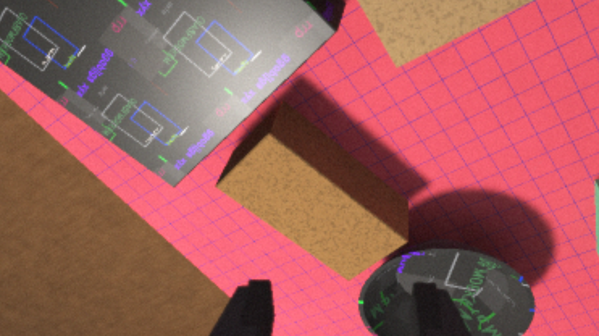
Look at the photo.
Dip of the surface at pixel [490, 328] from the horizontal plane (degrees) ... 54
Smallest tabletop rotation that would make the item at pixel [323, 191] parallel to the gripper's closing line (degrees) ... 42
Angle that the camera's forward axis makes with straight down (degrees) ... 38
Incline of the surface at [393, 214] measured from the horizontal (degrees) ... 90
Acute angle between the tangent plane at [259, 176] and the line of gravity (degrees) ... 90
